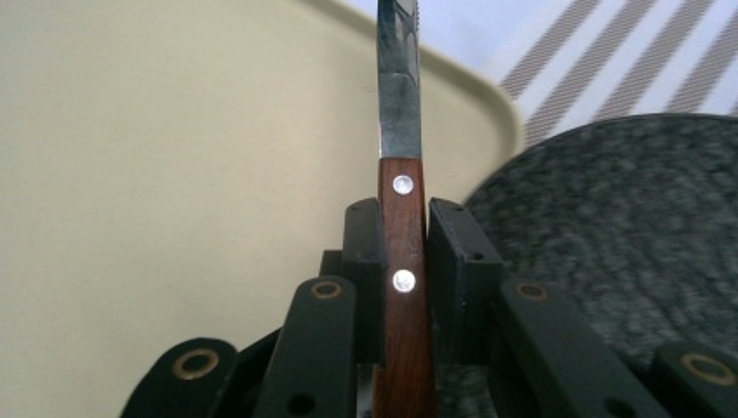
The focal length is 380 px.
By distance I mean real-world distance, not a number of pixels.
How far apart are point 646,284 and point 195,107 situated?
0.726ft

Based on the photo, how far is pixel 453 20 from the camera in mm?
211

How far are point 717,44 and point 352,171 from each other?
0.19 m

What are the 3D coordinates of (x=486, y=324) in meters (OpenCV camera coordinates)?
(0.023, 0.023, 0.075)

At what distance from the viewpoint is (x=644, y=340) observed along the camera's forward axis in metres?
0.13

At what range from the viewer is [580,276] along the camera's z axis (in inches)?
5.41

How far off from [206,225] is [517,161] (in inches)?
5.51

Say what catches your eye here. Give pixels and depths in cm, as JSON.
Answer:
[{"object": "knife", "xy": [402, 173], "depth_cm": 10.2}]

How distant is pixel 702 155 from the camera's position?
0.477ft

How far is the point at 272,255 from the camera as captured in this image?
16.8cm

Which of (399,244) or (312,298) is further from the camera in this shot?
(399,244)

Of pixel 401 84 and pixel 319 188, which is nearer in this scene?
pixel 401 84

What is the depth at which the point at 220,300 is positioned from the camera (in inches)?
6.42

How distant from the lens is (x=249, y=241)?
0.17m

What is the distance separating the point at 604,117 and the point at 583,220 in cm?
6.7

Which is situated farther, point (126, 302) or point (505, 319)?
point (126, 302)

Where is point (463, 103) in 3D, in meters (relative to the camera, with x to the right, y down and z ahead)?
(0.047, -0.051, 0.185)

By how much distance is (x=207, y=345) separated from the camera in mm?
60
